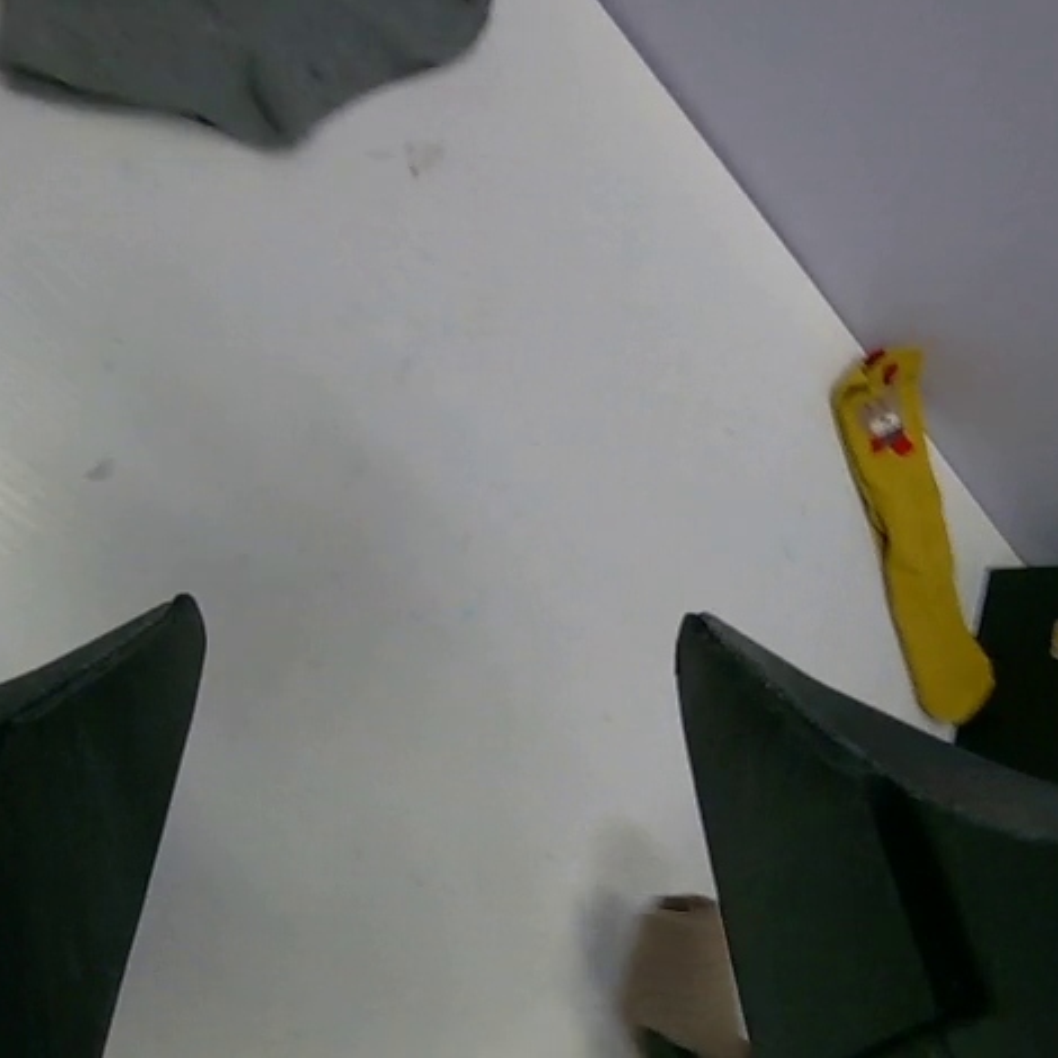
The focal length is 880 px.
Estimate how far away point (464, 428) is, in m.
0.426
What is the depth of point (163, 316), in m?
0.349
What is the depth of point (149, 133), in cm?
35.1
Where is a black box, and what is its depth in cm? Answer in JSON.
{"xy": [1050, 642], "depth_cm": 63.4}
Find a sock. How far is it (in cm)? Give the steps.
Position in the image: (874, 399)
Edges: (870, 355), (954, 724)
Span in the image = sqrt((954 - 870)^2 + (724 - 355)^2) = 378 px
Actual span ≈ 27.4 cm
Depth = focal length * actual span / span in the image = 880 * 27.4 / 378 = 63.8 cm
